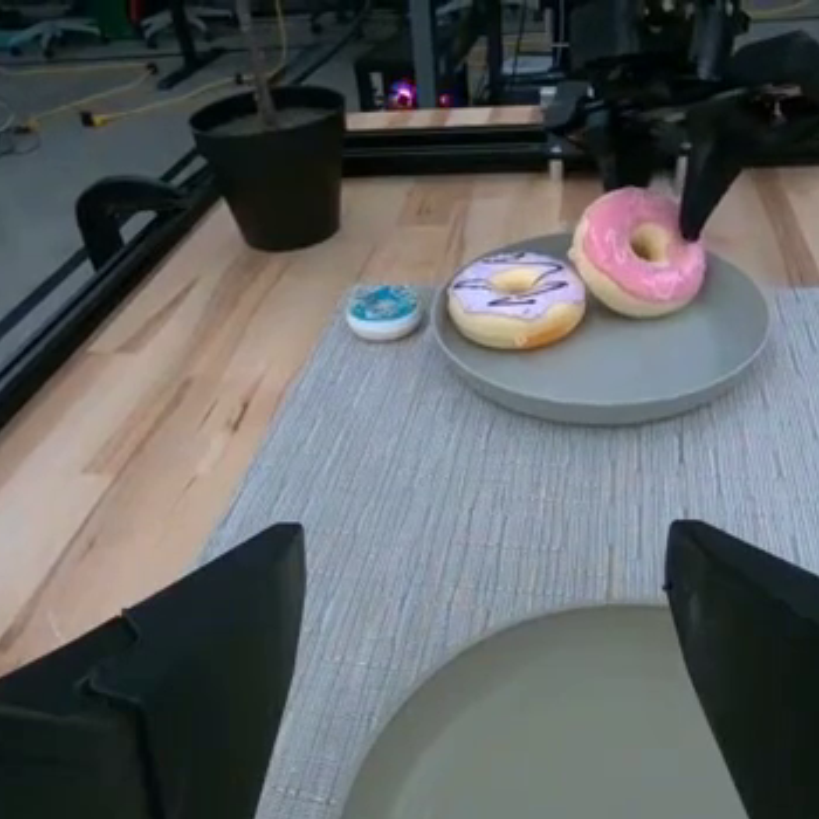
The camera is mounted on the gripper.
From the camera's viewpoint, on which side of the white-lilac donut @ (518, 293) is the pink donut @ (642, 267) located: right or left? Right
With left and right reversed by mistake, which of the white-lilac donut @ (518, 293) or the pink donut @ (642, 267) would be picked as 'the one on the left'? The pink donut
